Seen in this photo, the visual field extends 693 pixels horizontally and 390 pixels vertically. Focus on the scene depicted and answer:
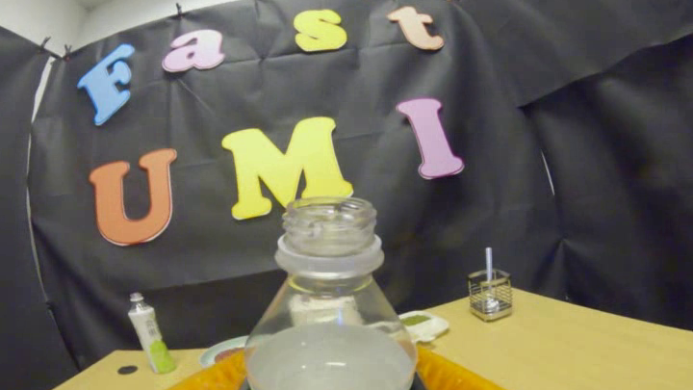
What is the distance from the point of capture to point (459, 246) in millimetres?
891

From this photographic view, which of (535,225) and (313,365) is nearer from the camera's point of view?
(313,365)

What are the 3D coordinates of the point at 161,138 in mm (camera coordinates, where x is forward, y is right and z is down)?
(831, -572, -219)

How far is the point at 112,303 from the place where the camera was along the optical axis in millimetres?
686

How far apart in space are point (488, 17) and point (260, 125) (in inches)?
43.19

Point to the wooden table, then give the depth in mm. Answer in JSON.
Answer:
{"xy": [574, 362], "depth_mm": 298}

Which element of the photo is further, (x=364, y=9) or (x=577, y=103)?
(x=364, y=9)

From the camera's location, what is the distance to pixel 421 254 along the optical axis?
871mm

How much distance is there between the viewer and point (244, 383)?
93 millimetres

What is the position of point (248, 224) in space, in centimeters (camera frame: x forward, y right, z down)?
(82.2, -26.9, 9.1)

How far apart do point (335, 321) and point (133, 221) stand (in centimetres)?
92.8

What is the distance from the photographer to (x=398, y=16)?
1075mm

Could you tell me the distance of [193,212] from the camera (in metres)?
0.804

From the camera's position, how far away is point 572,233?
0.879 meters

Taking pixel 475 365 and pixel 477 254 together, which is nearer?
pixel 475 365

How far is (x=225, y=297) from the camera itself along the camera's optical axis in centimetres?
76.2

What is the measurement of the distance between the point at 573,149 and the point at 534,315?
681mm

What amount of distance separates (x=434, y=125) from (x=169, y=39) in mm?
1066
